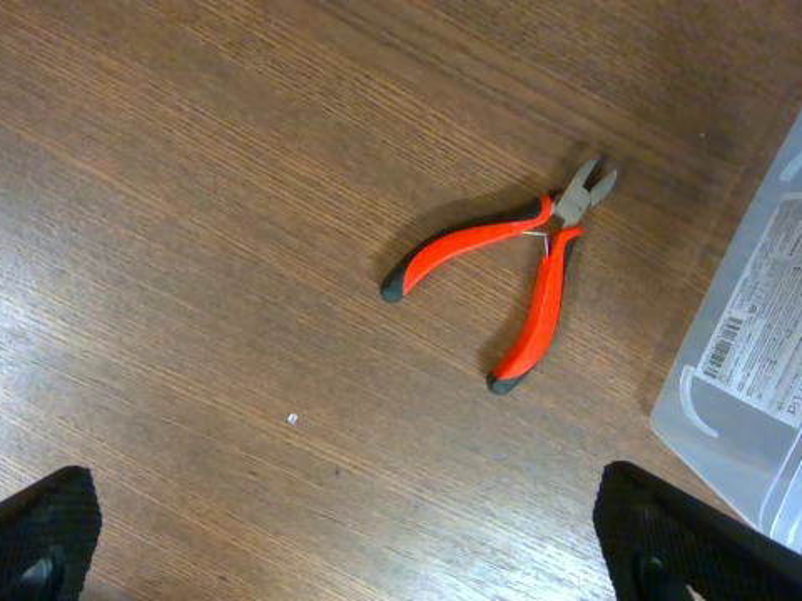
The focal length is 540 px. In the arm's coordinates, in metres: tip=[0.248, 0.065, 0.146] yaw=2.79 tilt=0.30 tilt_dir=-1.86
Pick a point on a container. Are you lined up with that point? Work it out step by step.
Container: at (767, 416)
Going straight down, the gripper lands at: (354, 320)
Gap right in the picture ≈ 0.147 m
Gap up in the picture ≈ -0.021 m
Picture right, in the arm's axes = (cos(yaw), sin(yaw)) = (cos(2.79), sin(2.79)) = (-0.939, 0.344)
Picture up, in the arm's axes = (-sin(yaw), cos(yaw)) = (-0.344, -0.939)
Move = gap right × picture right + gap up × picture up = 0.147 × (-0.939, 0.344) + (-0.021) × (-0.344, -0.939) = (-0.131, 0.070) m
Target = tip + move = (0.248, 0.065) + (-0.131, 0.070) = (0.117, 0.135) m
Length of the move = √((-0.131)² + 0.070²) = 0.149 m
Lined up (within 0.02 m)? 0.149 ≥ 0.02, so no
